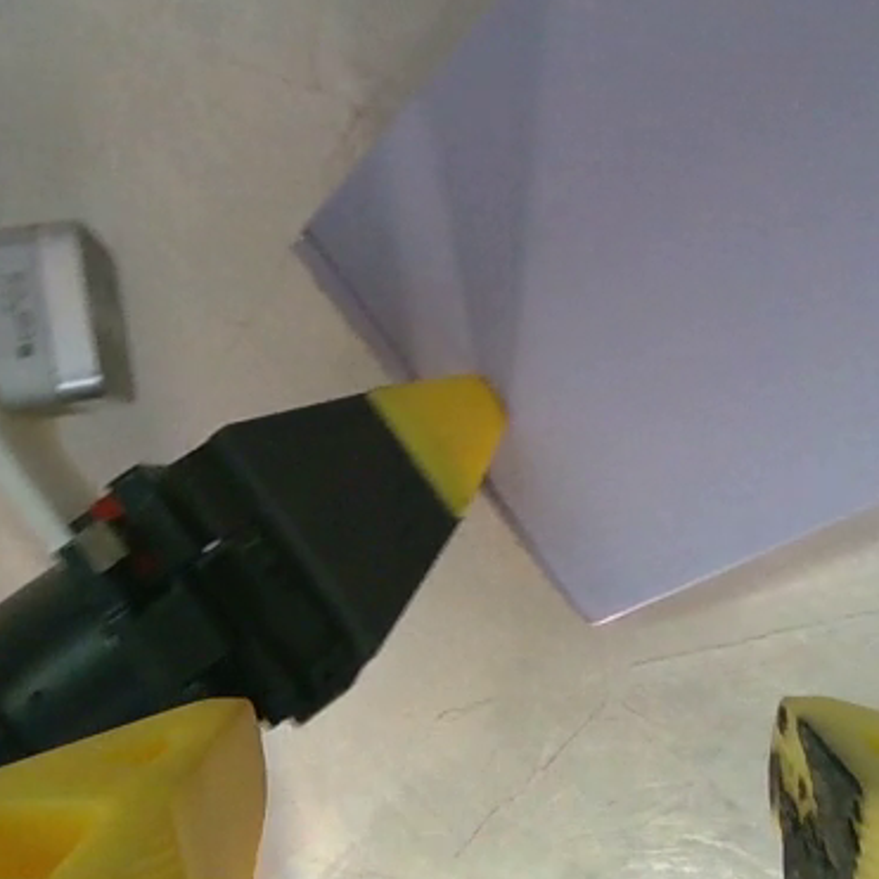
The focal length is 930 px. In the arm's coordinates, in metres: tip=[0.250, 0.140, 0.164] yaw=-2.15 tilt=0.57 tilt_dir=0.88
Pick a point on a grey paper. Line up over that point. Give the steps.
Grey paper: pixel (844, 167)
Where the gripper would land: (849, 349)
Gap right in the image ≈ -0.006 m
Gap up in the image ≈ 0.038 m
Image right, in the arm's axes = (cos(yaw), sin(yaw)) = (cos(-2.15), sin(-2.15)) = (-0.547, -0.837)
Image up, in the arm's axes = (-sin(yaw), cos(yaw)) = (0.837, -0.547)
Move = gap right × image right + gap up × image up = -0.006 × (-0.547, -0.837) + 0.038 × (0.837, -0.547) = (0.035, -0.016) m
Goal = tip + move = (0.250, 0.140) + (0.035, -0.016) = (0.285, 0.124) m
Length of the move = √(0.035² + (-0.016)²) = 0.038 m
Lined up before moving (within 0.02 m)? 0.038 ≥ 0.02, so no
